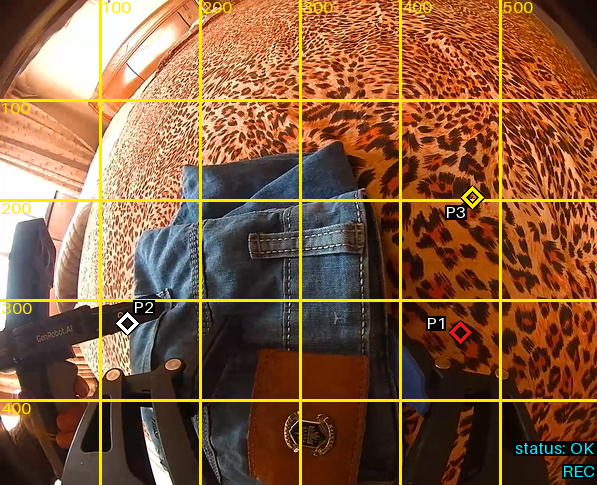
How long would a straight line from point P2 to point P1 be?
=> Point P2 and point P1 are 21 cm apart.
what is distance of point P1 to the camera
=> The distance between the lens and point P1 is 10 cm.
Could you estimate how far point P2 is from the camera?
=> Relative to the camera, point P2 sits at a depth of 12 cm.
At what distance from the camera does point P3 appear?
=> The z-distance from the camera to point P3 is 11 cm.
